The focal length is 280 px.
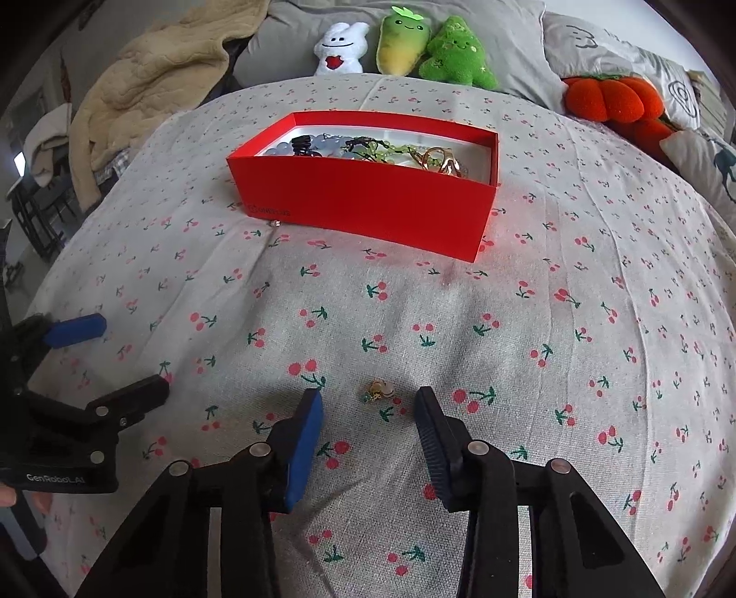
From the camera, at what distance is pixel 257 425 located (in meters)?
0.113

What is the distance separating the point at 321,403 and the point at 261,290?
7.9 centimetres

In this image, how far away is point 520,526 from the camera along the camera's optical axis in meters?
0.080

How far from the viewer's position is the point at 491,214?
0.622ft

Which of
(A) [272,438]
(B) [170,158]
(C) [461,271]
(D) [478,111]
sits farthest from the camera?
(B) [170,158]

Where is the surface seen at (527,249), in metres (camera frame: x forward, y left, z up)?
(0.169, -0.109, 0.051)

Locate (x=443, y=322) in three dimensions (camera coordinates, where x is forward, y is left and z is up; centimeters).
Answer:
(13.7, -3.6, 0.1)

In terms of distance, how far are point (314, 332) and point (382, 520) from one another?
0.091 m

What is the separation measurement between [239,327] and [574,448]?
179mm

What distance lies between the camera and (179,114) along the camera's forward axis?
458 millimetres

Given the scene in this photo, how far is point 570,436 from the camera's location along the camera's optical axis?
0.098m

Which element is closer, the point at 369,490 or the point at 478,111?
the point at 369,490

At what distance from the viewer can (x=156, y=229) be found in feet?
0.646

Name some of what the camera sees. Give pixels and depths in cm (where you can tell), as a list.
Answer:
- orange plush (607, 98)
- tiny stud (276, 224): 19.4 cm
- red box (368, 202): 15.7 cm
- beige blanket (151, 79)

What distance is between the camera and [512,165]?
0.766 feet

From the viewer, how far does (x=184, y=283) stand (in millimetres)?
161

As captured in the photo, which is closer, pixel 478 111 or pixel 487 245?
pixel 487 245

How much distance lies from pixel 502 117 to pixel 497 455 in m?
0.397
